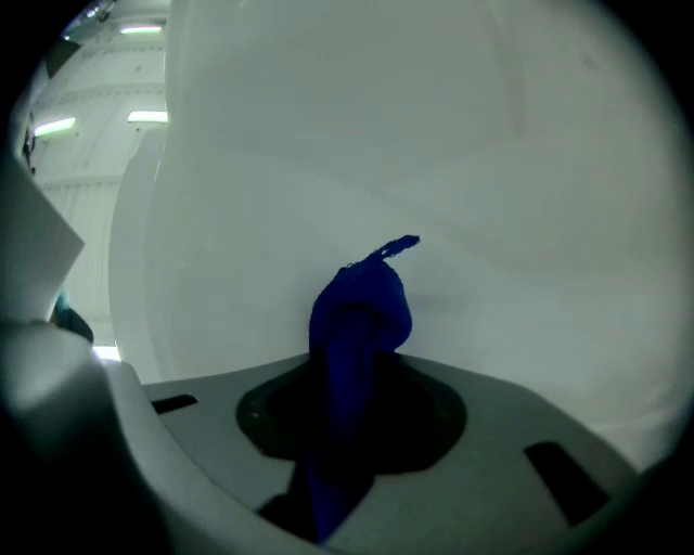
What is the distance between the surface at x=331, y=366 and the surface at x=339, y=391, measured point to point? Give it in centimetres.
1.7 cm.
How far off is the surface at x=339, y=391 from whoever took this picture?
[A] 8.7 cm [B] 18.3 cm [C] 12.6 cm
A
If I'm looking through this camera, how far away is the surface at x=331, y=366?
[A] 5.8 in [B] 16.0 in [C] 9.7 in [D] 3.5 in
D
